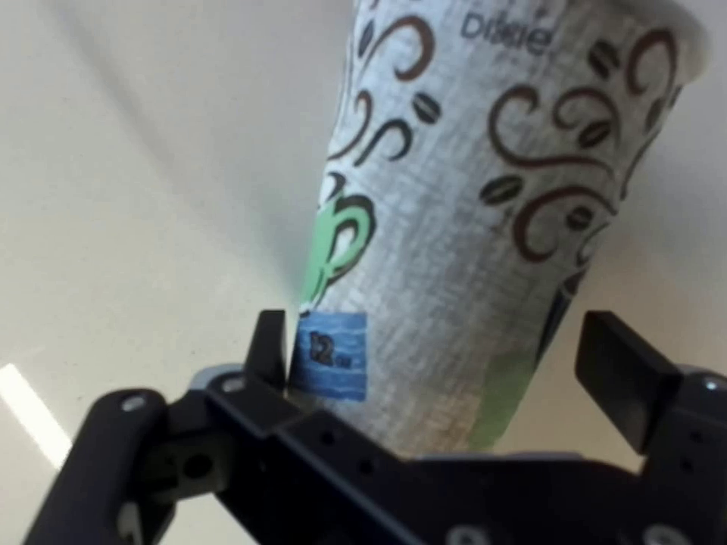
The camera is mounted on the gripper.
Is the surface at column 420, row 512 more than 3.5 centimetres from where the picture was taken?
Yep.

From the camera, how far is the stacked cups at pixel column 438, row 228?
~12.3 centimetres.

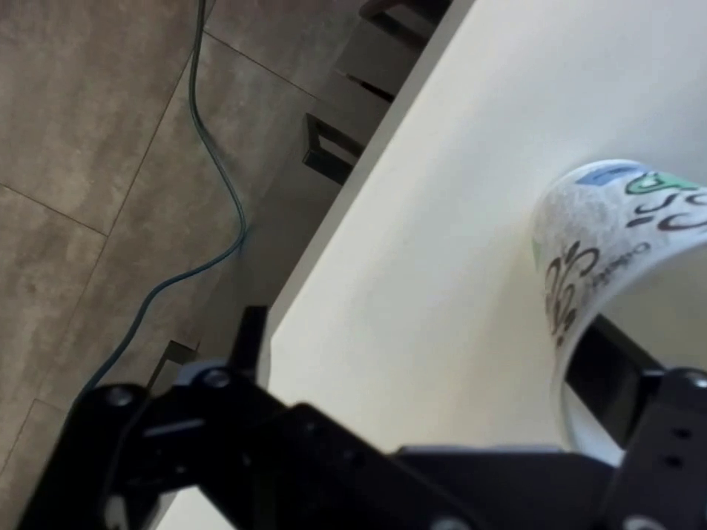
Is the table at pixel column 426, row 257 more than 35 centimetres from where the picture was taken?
Nope.

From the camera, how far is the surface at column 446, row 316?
~26.5 centimetres.

